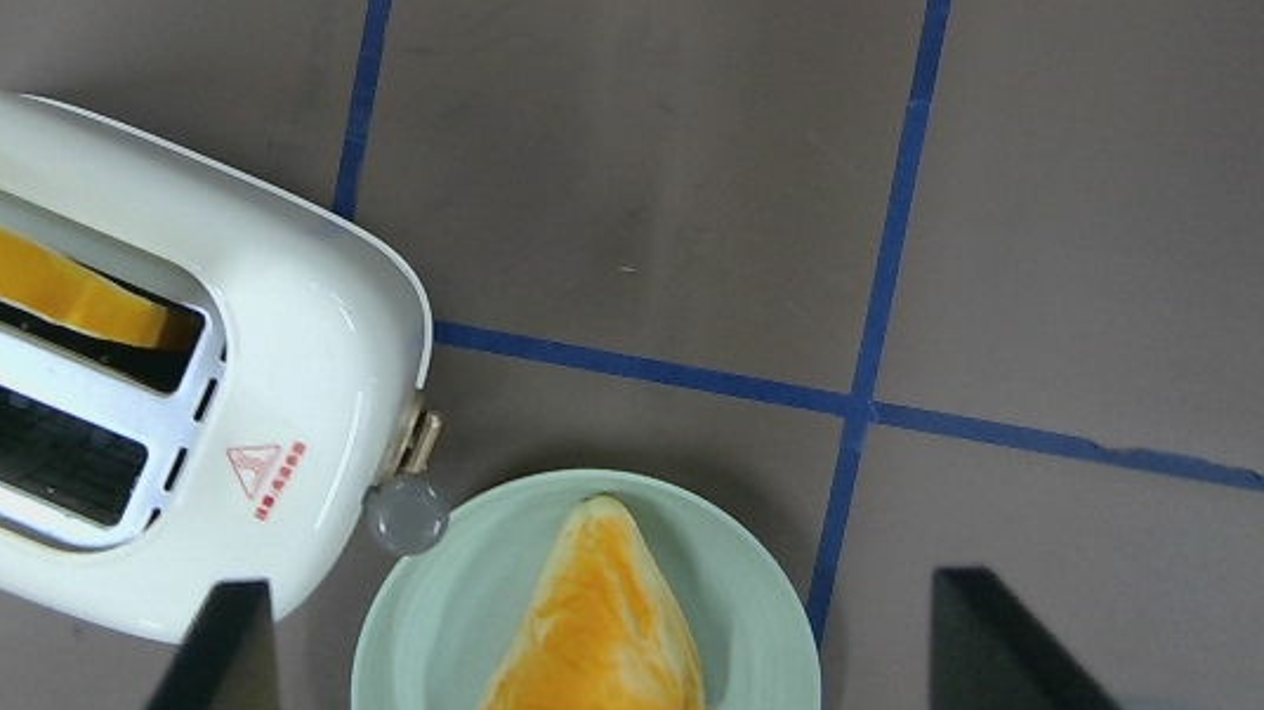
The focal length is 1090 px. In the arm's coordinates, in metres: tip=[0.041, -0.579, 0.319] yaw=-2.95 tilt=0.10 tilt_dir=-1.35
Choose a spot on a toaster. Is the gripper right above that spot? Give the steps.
Toaster: at (93, 475)
Going straight down, the gripper lands at: (547, 342)
Error right in the picture ≈ -0.144 m
Error up in the picture ≈ -0.022 m
Picture right, in the arm's axes = (cos(yaw), sin(yaw)) = (cos(-2.95), sin(-2.95)) = (-0.982, -0.190)
Picture up, in the arm's axes = (-sin(yaw), cos(yaw)) = (0.190, -0.982)
Move = error right × picture right + error up × picture up = -0.144 × (-0.982, -0.190) + (-0.022) × (0.190, -0.982) = (0.137, 0.049) m
Target = tip + move = (0.041, -0.579) + (0.137, 0.049) = (0.178, -0.530) m
Distance to move = √(0.137² + 0.049²) = 0.145 m
Lined up (within 0.02 m)? 0.145 ≥ 0.02, so no
